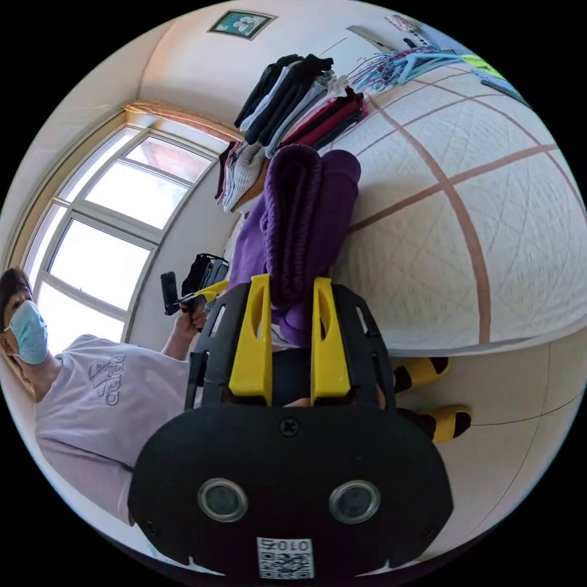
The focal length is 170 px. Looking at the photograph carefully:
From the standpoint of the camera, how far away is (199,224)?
1.252 meters

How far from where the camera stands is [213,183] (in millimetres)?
1332

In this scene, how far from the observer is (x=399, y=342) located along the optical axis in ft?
0.600

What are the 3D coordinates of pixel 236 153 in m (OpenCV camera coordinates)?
(-0.235, -0.603, 0.528)

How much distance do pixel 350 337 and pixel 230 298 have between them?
68 millimetres

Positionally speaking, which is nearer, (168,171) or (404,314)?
(404,314)

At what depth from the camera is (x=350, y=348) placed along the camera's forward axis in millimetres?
74

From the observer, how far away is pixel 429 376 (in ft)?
1.390

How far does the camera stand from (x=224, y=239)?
137.2 cm

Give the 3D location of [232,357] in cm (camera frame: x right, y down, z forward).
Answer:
(-2.7, 2.4, 7.0)

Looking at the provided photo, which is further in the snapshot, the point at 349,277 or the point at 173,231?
the point at 173,231

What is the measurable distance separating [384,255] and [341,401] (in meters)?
0.162

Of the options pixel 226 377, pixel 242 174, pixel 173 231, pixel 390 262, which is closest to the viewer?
pixel 226 377

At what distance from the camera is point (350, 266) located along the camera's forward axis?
20.5cm

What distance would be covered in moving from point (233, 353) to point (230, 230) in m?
1.532

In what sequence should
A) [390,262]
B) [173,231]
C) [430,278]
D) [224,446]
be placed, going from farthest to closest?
[173,231] > [390,262] > [430,278] > [224,446]

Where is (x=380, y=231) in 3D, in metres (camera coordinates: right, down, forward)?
(0.099, -0.081, 0.177)

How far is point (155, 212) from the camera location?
1.167m

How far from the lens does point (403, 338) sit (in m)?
0.176

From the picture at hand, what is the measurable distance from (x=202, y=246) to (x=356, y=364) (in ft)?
4.945

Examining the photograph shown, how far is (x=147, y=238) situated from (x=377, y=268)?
5.592 ft

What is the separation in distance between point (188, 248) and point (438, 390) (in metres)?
1.722

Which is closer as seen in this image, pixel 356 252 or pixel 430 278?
pixel 430 278
